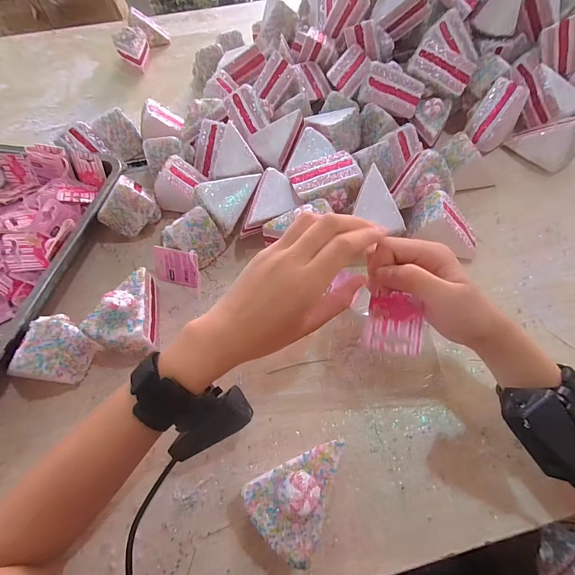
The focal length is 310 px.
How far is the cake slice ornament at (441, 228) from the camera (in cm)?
37.7
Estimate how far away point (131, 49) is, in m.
0.635
